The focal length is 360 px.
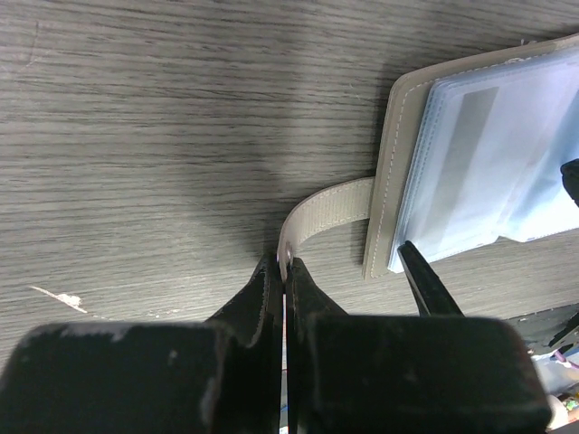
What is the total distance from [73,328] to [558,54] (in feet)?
0.474

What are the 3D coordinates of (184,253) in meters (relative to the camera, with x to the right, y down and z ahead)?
(-0.040, 0.013, 0.133)

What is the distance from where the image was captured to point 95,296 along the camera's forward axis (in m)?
0.133

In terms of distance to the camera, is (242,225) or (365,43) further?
(242,225)

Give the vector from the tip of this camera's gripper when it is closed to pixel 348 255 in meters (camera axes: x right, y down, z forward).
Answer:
(0.031, -0.001, 0.017)

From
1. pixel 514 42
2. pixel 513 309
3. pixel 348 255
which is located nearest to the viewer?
pixel 514 42

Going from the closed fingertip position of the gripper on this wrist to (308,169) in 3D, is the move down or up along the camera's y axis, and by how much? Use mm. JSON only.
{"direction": "up", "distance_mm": 35}

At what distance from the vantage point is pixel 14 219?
0.102 meters

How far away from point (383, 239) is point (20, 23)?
0.442 ft

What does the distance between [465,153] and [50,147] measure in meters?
0.130

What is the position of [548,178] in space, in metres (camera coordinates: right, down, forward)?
(0.111, -0.017, 0.150)

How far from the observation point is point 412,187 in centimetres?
13.2

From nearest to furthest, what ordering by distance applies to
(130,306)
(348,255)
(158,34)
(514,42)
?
(158,34) < (514,42) < (130,306) < (348,255)

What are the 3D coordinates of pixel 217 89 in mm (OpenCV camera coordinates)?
(-20, -35, 95)

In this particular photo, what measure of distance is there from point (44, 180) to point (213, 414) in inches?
3.69

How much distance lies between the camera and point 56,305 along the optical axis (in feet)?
0.428

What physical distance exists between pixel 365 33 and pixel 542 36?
0.215ft

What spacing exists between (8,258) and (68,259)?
0.016 metres

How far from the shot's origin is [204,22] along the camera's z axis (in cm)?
8.4

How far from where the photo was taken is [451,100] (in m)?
0.108

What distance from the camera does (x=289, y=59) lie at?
0.096 metres

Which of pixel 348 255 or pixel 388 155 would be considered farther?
pixel 348 255

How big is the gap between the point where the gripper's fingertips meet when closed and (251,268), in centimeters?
1.4

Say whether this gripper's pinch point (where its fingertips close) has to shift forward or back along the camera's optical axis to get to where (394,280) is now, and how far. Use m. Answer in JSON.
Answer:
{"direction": "forward", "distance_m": 0.047}

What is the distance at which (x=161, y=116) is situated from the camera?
9.5 cm

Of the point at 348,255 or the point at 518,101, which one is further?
the point at 348,255

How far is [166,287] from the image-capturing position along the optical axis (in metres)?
0.142
